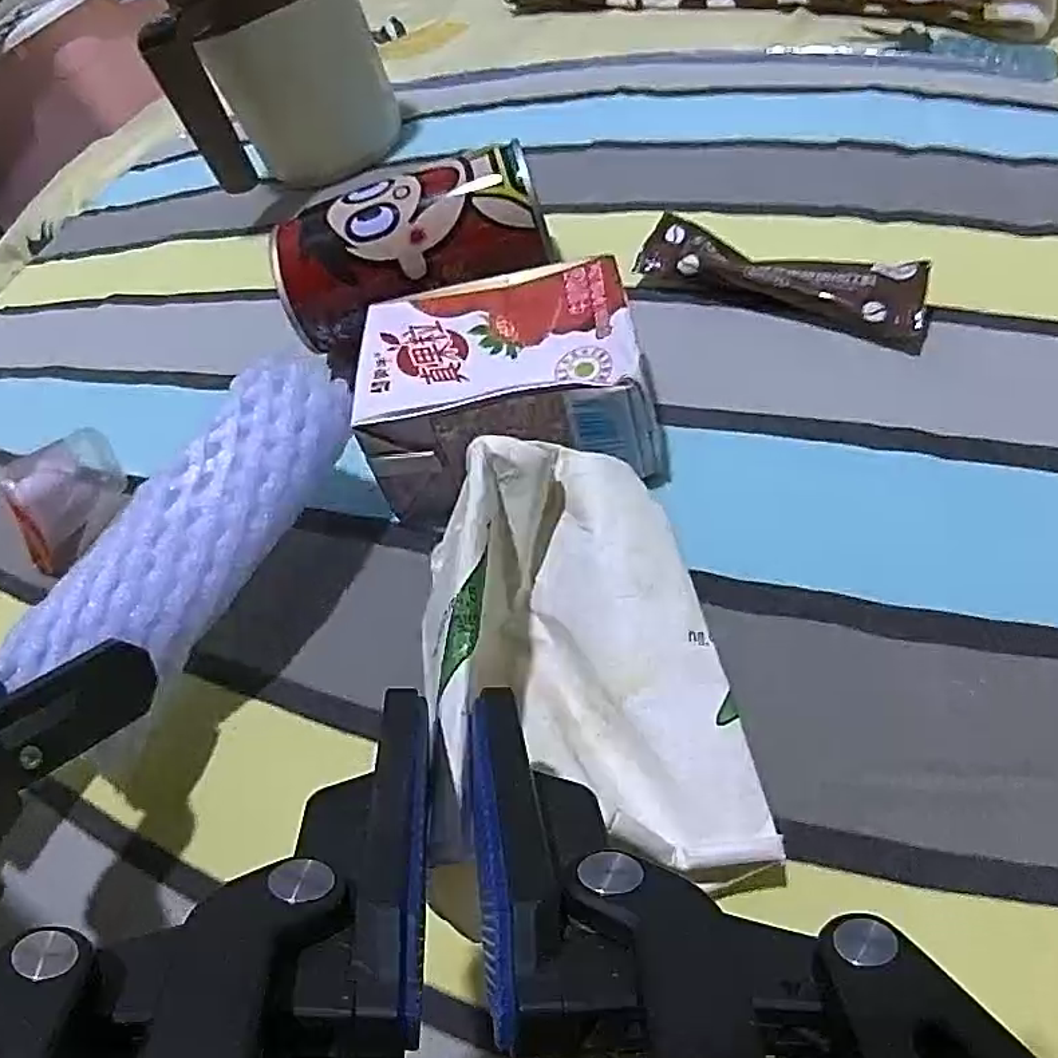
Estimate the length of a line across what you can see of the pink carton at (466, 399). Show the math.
Actual size ≈ 7.0 cm
Opposite edges: (353, 425), (642, 361)
Size in pixels = √((642 - 353)² + (425 - 361)²) = 296 px
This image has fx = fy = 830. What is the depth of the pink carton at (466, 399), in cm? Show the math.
Depth = focal length × actual size / size in pixels = 830 × 7.0 / 296 = 19.6 cm
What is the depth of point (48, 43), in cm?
92.4
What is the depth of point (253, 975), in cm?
6.4
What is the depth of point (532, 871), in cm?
7.9
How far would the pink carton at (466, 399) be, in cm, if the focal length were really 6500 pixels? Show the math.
Depth = focal length × actual size / size in pixels = 6500 × 7.0 / 296 = 153.7 cm
